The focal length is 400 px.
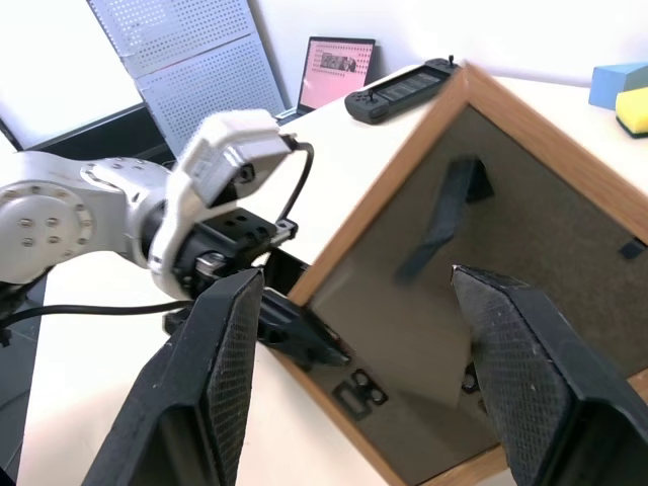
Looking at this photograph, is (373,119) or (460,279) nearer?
(460,279)

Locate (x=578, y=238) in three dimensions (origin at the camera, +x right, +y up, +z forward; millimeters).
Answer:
(87, 2, 136)

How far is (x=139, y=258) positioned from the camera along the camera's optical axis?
0.250 metres

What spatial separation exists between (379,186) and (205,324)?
10.9 centimetres

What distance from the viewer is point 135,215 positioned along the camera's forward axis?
23.6 cm

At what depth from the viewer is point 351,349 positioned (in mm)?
194

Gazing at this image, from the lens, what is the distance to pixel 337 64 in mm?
1052

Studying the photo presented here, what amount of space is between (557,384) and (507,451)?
2.4cm

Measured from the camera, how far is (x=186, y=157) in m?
0.192

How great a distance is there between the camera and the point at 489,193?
143mm

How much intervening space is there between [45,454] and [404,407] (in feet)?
1.059

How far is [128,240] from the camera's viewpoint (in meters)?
0.248

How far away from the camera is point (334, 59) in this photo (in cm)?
106.2

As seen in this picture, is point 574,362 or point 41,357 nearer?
point 574,362

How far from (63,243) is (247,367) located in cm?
20.5

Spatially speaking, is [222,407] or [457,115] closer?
[222,407]

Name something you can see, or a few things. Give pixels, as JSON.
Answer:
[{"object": "fold-out stand", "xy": [446, 219]}]

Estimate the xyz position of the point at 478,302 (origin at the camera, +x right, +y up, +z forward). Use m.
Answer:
(0.035, -0.013, 0.090)
